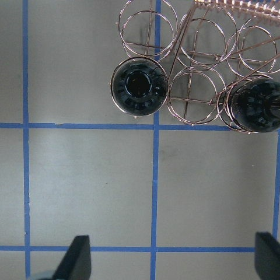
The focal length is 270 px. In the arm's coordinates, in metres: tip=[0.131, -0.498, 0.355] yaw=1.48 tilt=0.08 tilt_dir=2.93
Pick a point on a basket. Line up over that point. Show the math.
Basket: pixel (254, 9)
Going straight down, the gripper lands at: (156, 167)
Gap right in the image ≈ 0.061 m
Gap up in the image ≈ 0.147 m
Image right, in the arm's axes = (cos(yaw), sin(yaw)) = (cos(1.48), sin(1.48)) = (0.091, 0.996)
Image up, in the arm's axes = (-sin(yaw), cos(yaw)) = (-0.996, 0.091)
Move = gap right × image right + gap up × image up = 0.061 × (0.091, 0.996) + 0.147 × (-0.996, 0.091) = (-0.141, 0.074) m
Target = tip + move = (0.131, -0.498) + (-0.141, 0.074) = (-0.010, -0.424) m
Length of the move = √((-0.141)² + 0.074²) = 0.159 m
Lined up to begin with (within 0.02 m)? 0.159 ≥ 0.02, so no
